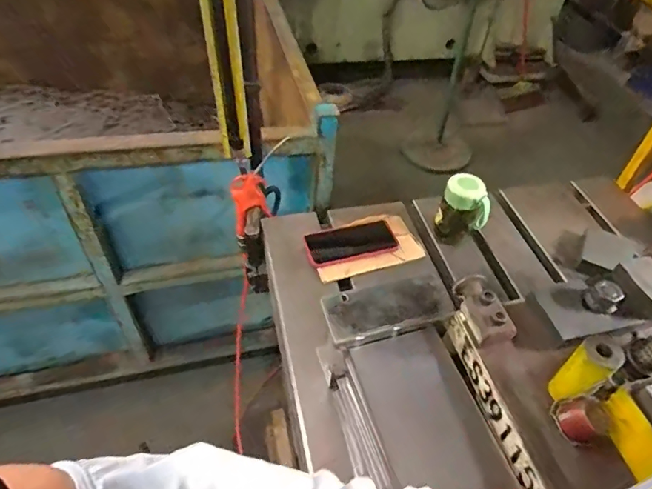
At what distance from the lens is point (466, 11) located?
7.327 feet

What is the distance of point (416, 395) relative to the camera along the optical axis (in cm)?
58.7

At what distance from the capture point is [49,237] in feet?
3.808

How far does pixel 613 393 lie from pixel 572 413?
0.049 metres

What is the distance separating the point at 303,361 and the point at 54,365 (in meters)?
1.075

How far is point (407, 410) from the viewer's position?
1.911ft

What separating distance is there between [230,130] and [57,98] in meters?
1.396

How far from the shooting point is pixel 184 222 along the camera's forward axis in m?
1.304

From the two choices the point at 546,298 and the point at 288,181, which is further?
the point at 288,181

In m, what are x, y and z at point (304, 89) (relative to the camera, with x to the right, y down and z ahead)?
(-0.060, -0.441, 1.330)

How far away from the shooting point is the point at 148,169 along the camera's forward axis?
105.5cm

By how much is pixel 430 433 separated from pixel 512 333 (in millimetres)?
157

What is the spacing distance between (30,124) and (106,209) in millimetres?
899

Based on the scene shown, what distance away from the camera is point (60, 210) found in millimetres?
1102

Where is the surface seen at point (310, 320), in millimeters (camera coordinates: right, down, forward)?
(-31, 160, 983)

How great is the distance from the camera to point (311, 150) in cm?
110.3

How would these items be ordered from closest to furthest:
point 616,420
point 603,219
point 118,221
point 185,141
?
1. point 616,420
2. point 603,219
3. point 185,141
4. point 118,221

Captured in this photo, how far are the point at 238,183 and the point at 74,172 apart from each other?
41.3 centimetres

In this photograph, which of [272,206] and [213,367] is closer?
[272,206]

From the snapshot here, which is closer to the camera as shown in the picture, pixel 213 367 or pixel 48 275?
pixel 48 275

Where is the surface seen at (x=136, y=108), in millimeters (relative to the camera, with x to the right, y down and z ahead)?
(-809, -583, 2045)

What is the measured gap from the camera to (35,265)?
1.220 m

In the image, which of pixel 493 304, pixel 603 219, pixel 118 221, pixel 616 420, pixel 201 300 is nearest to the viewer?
pixel 616 420
